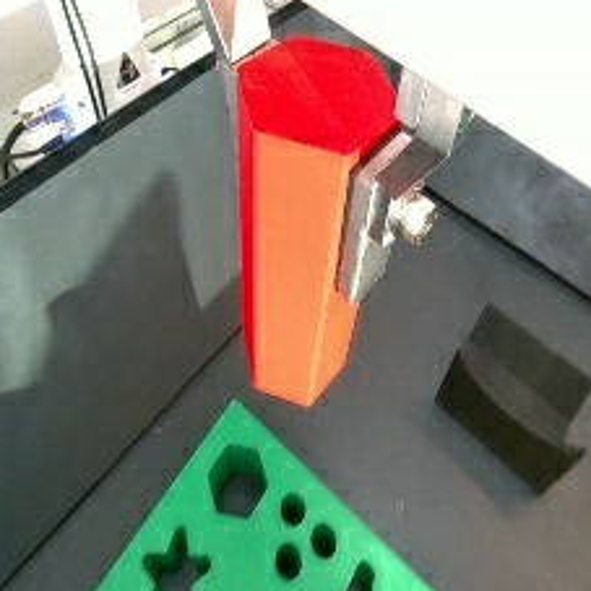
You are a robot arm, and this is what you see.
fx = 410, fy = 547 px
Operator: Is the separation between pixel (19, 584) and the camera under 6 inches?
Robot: no
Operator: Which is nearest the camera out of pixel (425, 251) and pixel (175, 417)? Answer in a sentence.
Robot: Of pixel (425, 251) and pixel (175, 417), the camera is closer to pixel (175, 417).
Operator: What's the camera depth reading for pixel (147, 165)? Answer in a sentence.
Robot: The range from the camera to pixel (147, 165) is 17 inches.
